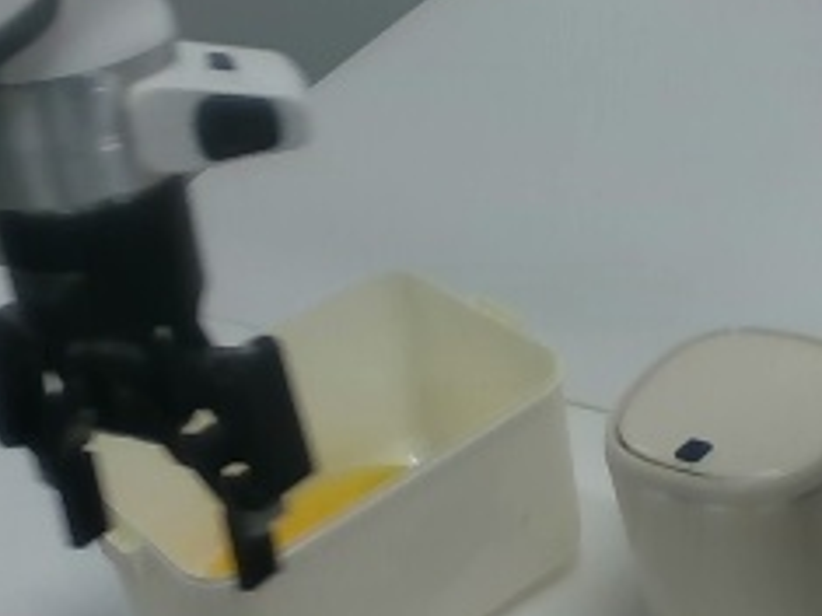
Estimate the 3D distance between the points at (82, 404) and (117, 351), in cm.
3.5
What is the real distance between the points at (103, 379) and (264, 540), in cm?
8.8
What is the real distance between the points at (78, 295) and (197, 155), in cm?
6.8
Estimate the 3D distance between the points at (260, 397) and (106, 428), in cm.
8.0
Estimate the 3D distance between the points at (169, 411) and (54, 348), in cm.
5.9
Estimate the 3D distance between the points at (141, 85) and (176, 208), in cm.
5.6
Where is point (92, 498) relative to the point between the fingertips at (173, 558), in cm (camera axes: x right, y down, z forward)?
-3.6, -2.3, 2.1
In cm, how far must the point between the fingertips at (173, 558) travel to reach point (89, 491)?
4.9
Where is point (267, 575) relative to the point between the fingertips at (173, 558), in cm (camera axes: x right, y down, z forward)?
4.1, 0.3, -3.6
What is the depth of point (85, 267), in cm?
77.2
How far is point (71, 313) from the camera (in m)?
0.780
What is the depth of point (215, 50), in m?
0.792
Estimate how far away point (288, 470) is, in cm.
80.3
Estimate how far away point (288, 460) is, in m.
0.806
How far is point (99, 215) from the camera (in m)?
0.786
